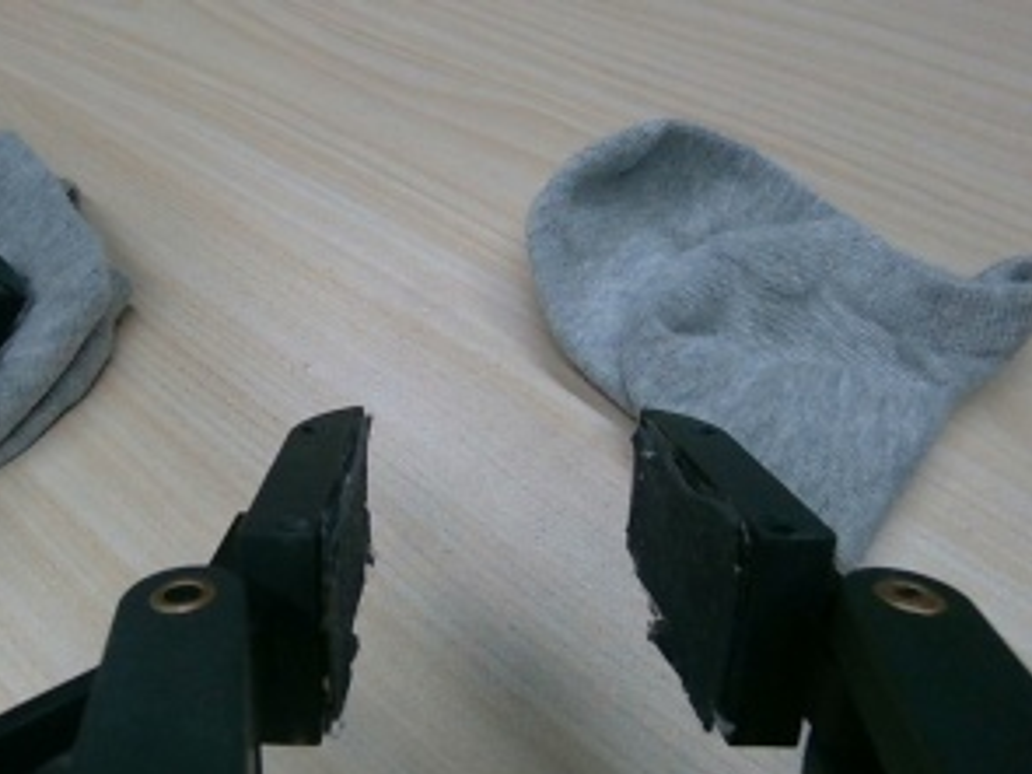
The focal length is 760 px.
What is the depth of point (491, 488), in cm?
15.1
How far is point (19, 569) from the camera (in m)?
0.146
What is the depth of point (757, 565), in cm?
7.0
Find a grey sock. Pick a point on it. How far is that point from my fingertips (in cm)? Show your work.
Where the fingertips would meet: pixel (496, 464), depth ≈ 11.2 cm
Grey sock: pixel (743, 313), depth ≈ 15.7 cm
Forward = object depth - fingertip depth = 15.7 - 11.2 = 4.5 cm
Right of the fingertips ≈ 5.5 cm
Down from the fingertips ≈ -2.8 cm
Total distance = √(forward² + right² + down²) = √(4.5² + 5.5² + (-2.8)²) = 7.6 cm
